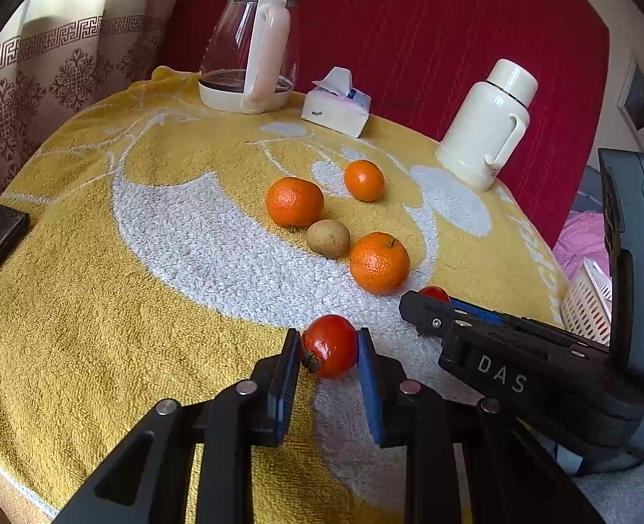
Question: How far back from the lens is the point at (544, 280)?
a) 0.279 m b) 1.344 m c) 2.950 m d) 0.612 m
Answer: a

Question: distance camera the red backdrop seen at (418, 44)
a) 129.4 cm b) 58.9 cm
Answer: b

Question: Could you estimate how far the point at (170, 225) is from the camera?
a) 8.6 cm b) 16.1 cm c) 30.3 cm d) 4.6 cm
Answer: b

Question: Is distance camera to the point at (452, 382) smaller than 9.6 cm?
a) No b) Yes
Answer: a

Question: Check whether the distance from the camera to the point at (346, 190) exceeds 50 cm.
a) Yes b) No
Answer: b

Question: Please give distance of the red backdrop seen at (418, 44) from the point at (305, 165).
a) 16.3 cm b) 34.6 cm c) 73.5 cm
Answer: c

